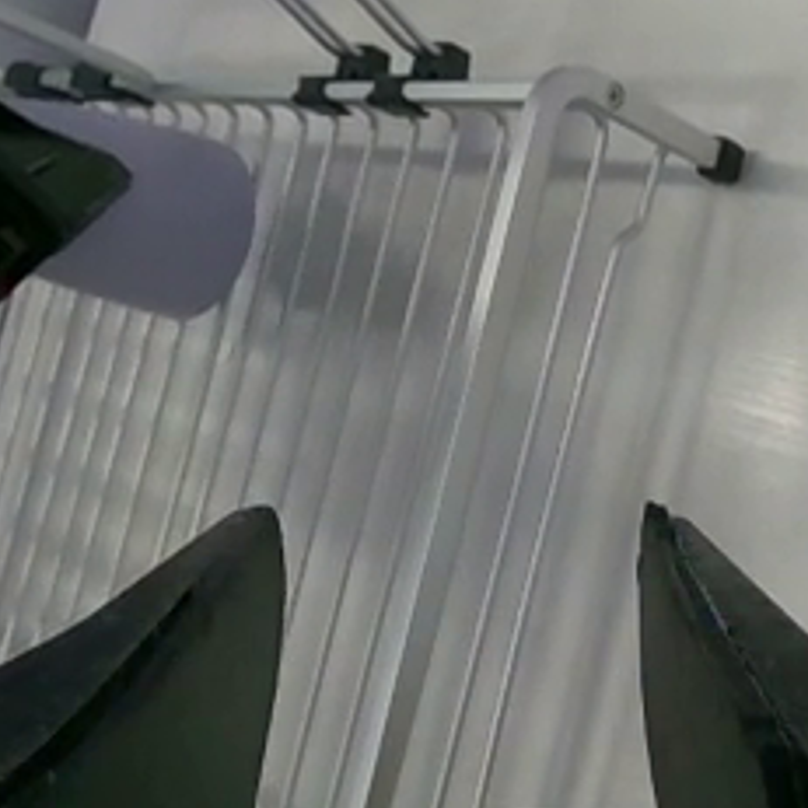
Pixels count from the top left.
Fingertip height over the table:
11 in.
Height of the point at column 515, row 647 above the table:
0 in.
